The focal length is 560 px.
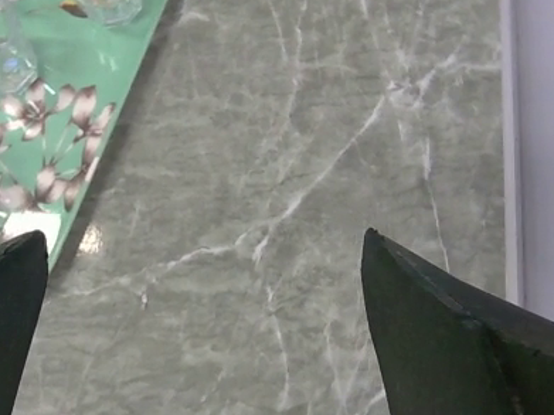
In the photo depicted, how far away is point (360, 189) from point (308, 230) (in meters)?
0.051

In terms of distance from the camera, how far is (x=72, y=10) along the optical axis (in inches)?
16.92

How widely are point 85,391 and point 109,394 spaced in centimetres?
1.7

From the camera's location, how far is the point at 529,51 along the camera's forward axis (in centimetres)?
45.7

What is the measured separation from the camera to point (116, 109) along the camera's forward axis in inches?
15.96

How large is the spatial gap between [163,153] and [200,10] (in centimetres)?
12.4

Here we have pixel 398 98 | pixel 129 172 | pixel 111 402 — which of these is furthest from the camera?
pixel 398 98

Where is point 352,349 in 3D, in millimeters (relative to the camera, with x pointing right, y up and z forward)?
(52, -100, 407)

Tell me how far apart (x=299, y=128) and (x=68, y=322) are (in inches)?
8.81

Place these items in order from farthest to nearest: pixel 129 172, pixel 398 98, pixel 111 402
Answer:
pixel 398 98, pixel 129 172, pixel 111 402

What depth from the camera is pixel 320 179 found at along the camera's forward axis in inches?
16.77

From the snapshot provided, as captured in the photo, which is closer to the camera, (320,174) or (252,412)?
(252,412)

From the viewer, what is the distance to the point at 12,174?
1.322 ft

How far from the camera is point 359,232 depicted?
0.421 metres

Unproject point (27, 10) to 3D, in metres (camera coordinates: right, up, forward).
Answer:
(-0.202, 0.160, 0.427)

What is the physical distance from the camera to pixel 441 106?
17.46 inches

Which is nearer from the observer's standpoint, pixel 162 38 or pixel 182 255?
pixel 182 255

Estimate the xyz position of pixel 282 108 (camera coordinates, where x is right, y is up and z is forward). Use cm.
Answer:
(0.4, 7.7, 43.3)

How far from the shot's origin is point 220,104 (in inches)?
16.93

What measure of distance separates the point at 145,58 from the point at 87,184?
0.377ft

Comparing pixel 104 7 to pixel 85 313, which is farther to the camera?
pixel 104 7

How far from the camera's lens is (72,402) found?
0.384 metres

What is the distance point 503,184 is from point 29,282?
1.258 ft
